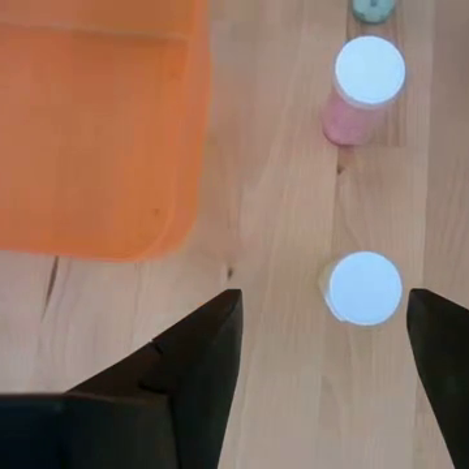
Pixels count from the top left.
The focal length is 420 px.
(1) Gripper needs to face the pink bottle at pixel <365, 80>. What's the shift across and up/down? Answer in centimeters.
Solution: right: 2.0 and up: 5.8
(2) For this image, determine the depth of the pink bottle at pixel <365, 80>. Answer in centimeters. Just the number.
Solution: 15.7
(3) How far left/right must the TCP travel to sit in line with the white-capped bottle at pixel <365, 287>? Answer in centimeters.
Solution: right: 1.9
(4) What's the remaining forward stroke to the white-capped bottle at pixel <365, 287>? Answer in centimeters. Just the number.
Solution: 3.9
